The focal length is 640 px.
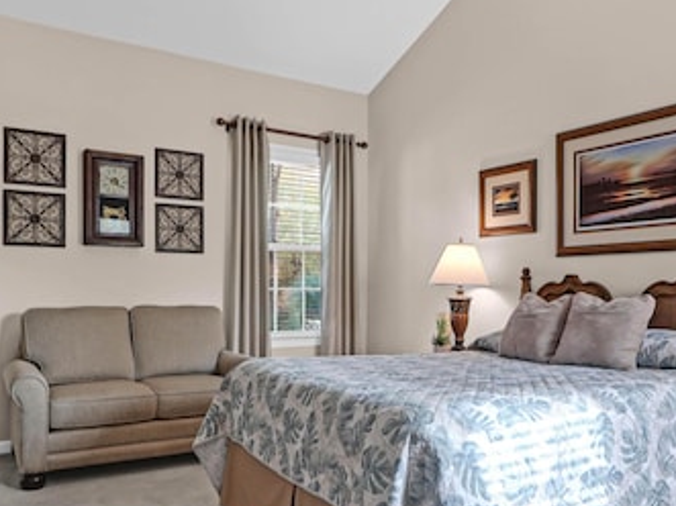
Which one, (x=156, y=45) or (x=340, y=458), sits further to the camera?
(x=156, y=45)

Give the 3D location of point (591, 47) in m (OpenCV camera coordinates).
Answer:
(1.56, -1.25, 3.98)

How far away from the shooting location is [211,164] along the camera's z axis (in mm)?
5077

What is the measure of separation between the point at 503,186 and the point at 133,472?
3081mm

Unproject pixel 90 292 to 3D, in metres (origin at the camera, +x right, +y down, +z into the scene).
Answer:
(-1.75, 0.29, 4.56)

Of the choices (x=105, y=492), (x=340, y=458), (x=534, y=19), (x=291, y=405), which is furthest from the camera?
(x=534, y=19)

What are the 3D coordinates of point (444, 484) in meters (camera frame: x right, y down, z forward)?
(0.30, 0.65, 1.74)

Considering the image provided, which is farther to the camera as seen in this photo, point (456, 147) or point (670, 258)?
point (456, 147)

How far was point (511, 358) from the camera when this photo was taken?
345cm

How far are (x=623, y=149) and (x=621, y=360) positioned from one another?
4.68 ft

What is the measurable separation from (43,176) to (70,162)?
20cm

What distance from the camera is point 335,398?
2274 millimetres

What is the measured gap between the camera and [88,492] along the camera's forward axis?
3.40m

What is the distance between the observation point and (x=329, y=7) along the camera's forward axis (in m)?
4.93

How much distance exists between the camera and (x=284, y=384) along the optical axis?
2.62 m

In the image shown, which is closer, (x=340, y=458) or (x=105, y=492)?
(x=340, y=458)

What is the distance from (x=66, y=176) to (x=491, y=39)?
3.16 metres

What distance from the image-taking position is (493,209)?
15.1 feet

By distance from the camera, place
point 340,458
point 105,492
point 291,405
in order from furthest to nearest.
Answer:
1. point 105,492
2. point 291,405
3. point 340,458

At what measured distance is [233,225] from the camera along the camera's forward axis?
16.6 feet

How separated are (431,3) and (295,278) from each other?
8.09ft

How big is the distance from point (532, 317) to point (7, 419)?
11.3 feet

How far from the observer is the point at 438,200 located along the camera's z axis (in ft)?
16.8
